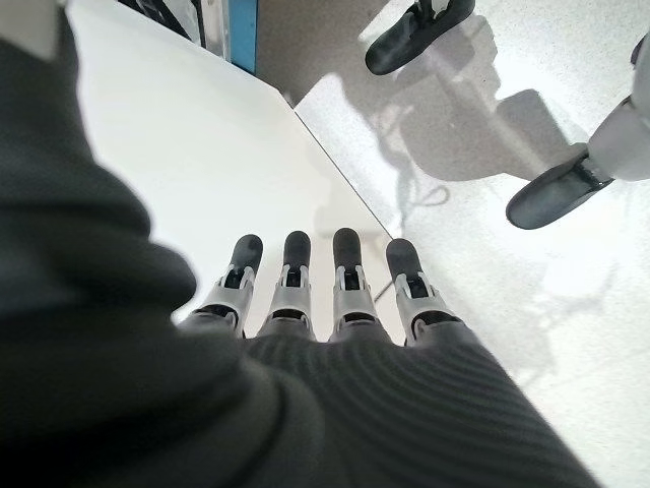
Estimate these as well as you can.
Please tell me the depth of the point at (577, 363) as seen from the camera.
The distance from the camera to the point at (577, 363) comes out to 42.4 centimetres.

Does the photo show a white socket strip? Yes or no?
no

